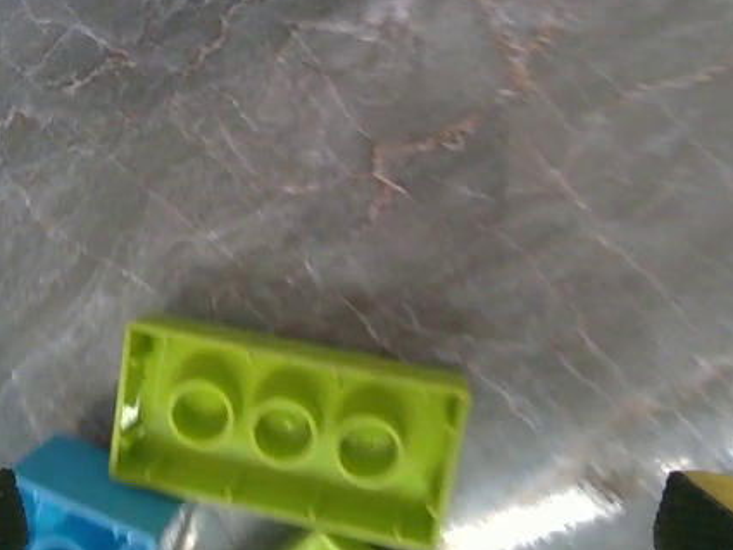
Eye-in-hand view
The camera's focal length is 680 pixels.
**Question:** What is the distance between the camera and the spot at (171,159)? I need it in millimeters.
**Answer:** 131 millimeters or so.

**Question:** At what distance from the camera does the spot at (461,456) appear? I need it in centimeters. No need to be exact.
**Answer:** About 14 centimeters from the camera.

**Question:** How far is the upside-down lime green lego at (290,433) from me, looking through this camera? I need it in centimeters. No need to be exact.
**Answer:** Somewhere near 13 centimeters.

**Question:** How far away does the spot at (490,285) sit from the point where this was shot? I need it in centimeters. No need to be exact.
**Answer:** The spot at (490,285) sits about 13 centimeters away.

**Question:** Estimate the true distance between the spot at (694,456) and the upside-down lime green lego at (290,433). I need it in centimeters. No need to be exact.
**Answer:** Roughly 8 centimeters.

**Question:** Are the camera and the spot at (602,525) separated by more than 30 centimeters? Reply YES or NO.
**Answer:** NO

